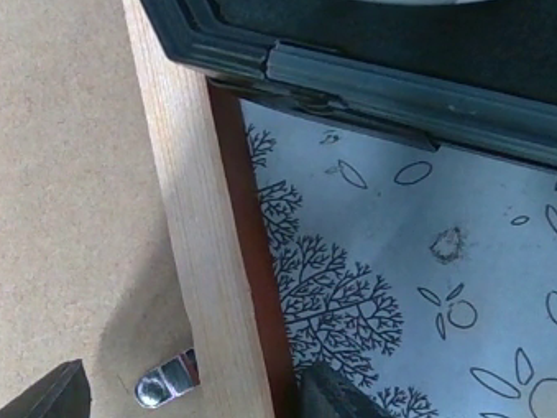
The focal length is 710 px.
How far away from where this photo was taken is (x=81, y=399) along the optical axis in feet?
0.427

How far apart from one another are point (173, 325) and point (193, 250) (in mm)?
23

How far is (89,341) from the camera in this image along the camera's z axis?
0.165 metres

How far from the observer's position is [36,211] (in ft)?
0.557

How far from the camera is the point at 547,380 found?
0.139 metres

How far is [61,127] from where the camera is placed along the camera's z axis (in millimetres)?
168

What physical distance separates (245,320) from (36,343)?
6.0 centimetres

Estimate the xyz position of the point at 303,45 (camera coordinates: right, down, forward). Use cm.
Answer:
(0.3, -2.2, 10.2)

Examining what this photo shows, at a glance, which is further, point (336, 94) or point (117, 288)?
point (117, 288)

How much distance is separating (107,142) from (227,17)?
0.068 metres

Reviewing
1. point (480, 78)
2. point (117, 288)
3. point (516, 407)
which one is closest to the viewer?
point (480, 78)

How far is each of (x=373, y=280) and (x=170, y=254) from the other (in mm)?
46

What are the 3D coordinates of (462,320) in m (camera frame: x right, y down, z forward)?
(0.036, 0.022, 0.144)

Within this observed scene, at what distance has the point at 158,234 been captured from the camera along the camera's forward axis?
0.161 m

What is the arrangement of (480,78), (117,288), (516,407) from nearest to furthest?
(480,78) → (516,407) → (117,288)

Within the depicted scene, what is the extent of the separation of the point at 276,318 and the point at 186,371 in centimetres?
2.4

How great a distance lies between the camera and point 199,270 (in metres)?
0.146

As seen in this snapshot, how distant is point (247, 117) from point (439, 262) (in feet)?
0.165

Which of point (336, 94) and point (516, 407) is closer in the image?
point (336, 94)

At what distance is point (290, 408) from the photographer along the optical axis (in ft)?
0.481

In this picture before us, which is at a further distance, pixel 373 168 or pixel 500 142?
pixel 373 168

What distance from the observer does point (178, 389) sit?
0.156 metres

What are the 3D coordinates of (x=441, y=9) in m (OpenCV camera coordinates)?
(0.020, -0.025, 0.097)
